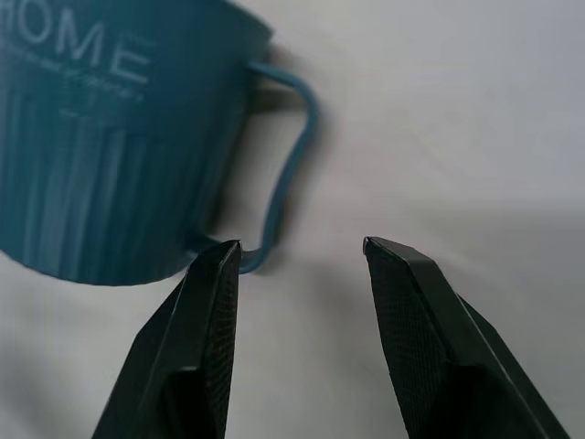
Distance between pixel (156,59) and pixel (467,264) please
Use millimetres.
112 mm.
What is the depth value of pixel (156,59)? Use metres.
0.092 m.
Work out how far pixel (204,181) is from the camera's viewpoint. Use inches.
4.8 in.
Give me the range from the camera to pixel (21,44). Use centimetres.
8.6 cm.
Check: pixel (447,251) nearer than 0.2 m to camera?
Yes.
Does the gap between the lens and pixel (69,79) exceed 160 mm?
No.
